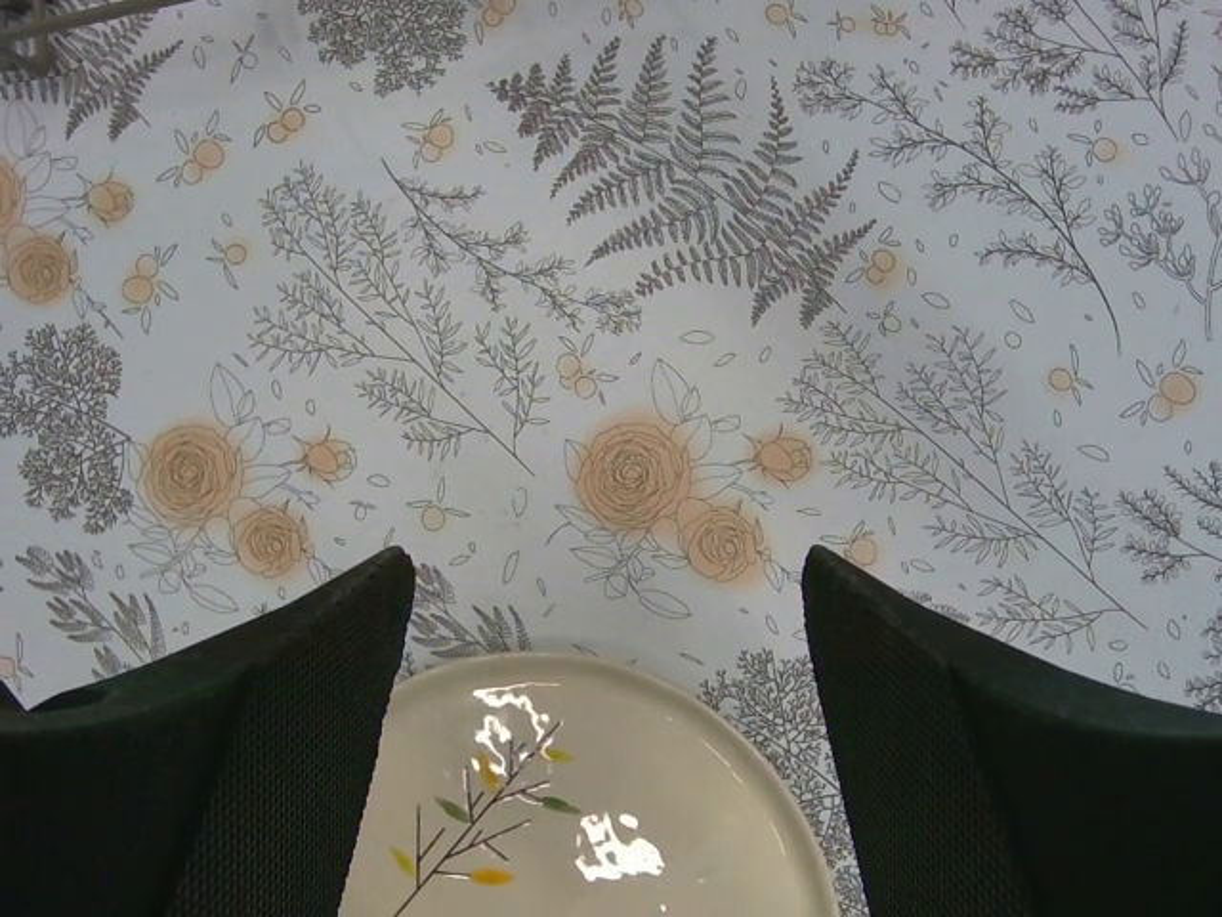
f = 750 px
**Question:** Report the point-to-point distance between the cream plate @ (548, 784) and the orange flower @ (634, 478). A rough figure will do.
**Answer:** Roughly 114 millimetres in a straight line.

**Question:** What does the orange flower @ (634, 478) measure across? A rough figure will do.
**Answer:** My estimate is 40 millimetres.

**Question:** Estimate how far from the lens the orange flower @ (634, 478) is. A rough figure will do.
**Answer:** The orange flower @ (634, 478) sits about 281 millimetres away.

